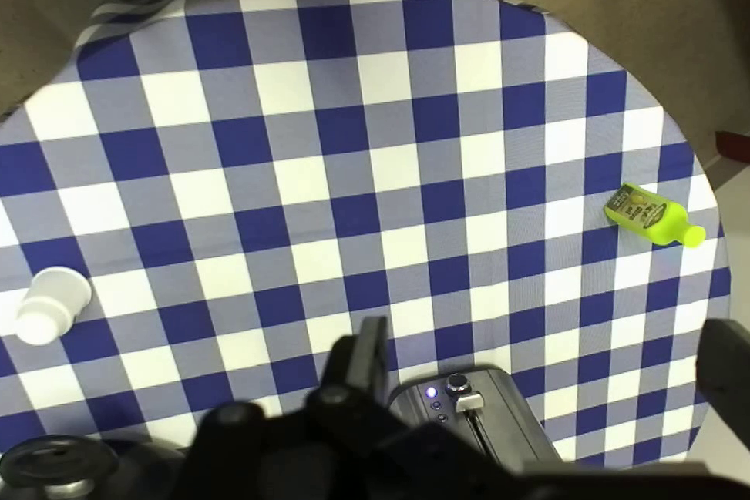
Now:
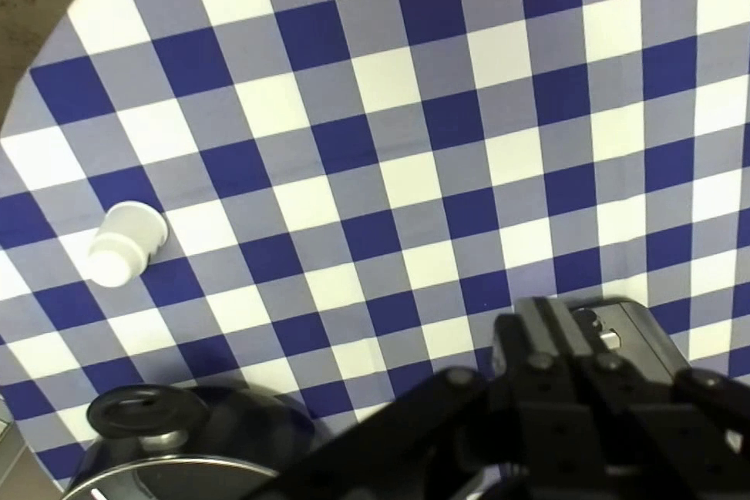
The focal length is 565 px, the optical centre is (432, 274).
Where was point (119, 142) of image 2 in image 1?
[56, 214]
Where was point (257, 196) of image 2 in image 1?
[180, 267]
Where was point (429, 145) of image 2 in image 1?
[335, 233]
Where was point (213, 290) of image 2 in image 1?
[128, 349]
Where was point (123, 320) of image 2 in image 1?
[34, 375]
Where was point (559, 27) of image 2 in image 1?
[442, 151]
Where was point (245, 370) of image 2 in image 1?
[150, 424]
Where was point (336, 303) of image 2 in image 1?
[243, 363]
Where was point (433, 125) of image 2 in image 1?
[339, 217]
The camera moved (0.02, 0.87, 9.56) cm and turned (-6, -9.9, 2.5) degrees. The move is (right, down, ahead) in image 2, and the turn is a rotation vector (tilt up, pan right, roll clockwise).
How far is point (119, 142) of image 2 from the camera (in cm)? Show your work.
In image 1: (56, 214)
Lens distortion: small
Corrected for the turn = (56, 214) rotated by (6, 9.9, -2.5) degrees = (176, 175)
Shift in x = 176 − 119 = 57 px
Pixels from centre = 176 − 432 = -256 px
Depth = (focal length × move right − pixels from centre × move ahead) ÷ shift = (565 × 0.02 − (-256) × 9.56) ÷ 57 = (11.3 − (-2447.36)) ÷ 57 = 2458.66 ÷ 57 = 43.1 cm
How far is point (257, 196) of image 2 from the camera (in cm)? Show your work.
In image 1: (180, 267)
Lens distortion: small
Corrected for the turn = (180, 267) rotated by (6, 9.9, -2.5) degrees = (287, 218)
Shift in x = 287 − 257 = 30 px
Pixels from centre = 287 − 432 = -145 px
Depth = (focal length × move right − pixels from centre × move ahead) ÷ shift = (565 × 0.02 − (-145) × 9.56) ÷ 30 = (11.3 − (-1386.2)) ÷ 30 = 1397.5 ÷ 30 = 46.6 cm
